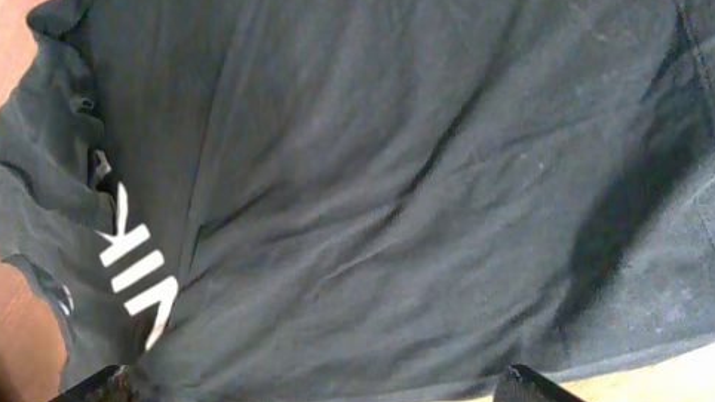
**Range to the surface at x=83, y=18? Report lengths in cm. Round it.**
Roughly 44cm.

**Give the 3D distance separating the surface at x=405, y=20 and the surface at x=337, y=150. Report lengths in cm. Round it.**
I'd say 10cm.

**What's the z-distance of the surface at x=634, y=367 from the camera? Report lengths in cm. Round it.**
It's about 30cm away.

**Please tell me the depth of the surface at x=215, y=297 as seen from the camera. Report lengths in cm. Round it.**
Somewhere near 43cm.

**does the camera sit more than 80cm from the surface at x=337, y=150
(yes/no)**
no

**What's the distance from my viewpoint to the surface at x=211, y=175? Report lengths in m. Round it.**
It's roughly 0.41m from the lens.

